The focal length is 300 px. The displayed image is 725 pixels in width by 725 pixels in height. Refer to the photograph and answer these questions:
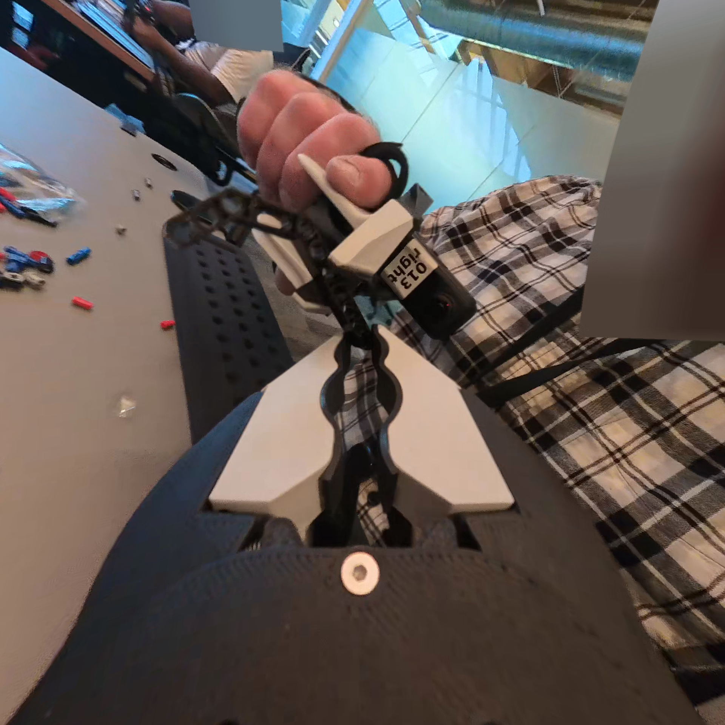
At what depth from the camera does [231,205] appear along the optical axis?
9.8 centimetres

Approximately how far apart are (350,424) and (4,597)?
21.8cm

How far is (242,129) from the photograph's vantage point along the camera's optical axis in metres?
0.17

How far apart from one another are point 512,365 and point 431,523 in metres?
0.22

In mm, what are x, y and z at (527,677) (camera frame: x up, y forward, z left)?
(-41, 39, -21)

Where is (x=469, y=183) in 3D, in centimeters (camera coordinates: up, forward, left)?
(133.2, 226.7, -79.8)

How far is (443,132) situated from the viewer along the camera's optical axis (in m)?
2.38

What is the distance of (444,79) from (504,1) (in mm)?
1332

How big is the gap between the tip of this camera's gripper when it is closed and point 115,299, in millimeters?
206

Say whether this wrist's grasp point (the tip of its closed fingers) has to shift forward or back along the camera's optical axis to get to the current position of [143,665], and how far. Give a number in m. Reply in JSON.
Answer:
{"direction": "back", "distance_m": 0.111}

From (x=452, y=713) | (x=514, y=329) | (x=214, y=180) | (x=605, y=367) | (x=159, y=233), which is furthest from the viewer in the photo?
(x=214, y=180)

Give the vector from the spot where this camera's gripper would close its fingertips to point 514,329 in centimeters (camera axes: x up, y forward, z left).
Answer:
(1.3, 10.9, -13.1)

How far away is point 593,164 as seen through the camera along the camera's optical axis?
2024 mm

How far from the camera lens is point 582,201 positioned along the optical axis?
0.32 metres

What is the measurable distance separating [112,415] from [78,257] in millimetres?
141

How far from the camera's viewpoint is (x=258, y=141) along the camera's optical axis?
16.8 cm

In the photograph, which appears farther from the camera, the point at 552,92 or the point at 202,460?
the point at 552,92

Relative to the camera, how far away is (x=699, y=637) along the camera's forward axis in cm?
16.0

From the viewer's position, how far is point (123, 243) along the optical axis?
11.06 inches

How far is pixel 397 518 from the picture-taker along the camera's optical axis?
0.24m

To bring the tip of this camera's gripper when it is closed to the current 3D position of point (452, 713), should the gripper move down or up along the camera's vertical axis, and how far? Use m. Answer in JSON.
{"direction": "down", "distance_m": 0.058}

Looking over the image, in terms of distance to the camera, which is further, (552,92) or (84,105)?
(552,92)

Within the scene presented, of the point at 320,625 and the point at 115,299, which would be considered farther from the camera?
the point at 115,299

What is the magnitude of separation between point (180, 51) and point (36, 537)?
204.3 centimetres

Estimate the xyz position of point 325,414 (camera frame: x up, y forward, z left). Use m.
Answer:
(-0.015, 0.086, 0.010)

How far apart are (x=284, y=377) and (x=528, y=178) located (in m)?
2.63

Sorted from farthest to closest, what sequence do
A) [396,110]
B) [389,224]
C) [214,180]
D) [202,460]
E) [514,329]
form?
[396,110] → [214,180] → [514,329] → [389,224] → [202,460]
